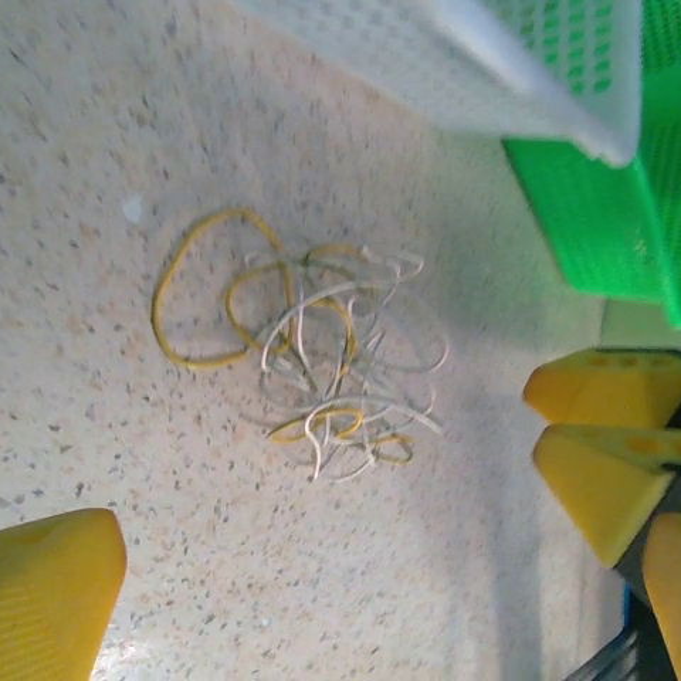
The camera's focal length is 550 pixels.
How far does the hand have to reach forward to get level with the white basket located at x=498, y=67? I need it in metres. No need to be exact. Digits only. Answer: 0.14
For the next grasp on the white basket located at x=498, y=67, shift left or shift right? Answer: right
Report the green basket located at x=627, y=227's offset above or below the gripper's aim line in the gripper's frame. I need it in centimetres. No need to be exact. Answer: down by 3
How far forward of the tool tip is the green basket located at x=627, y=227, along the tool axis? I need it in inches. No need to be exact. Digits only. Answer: 12
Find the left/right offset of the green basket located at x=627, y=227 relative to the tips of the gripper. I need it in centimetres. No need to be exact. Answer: right by 17
